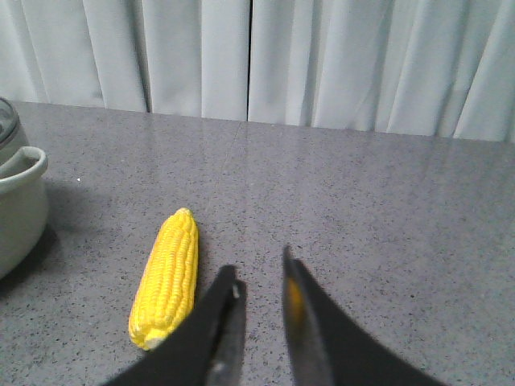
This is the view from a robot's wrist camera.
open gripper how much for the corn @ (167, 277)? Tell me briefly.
Somewhere near 48 mm.
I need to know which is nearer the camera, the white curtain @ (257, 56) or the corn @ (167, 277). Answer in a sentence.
The corn is closest.
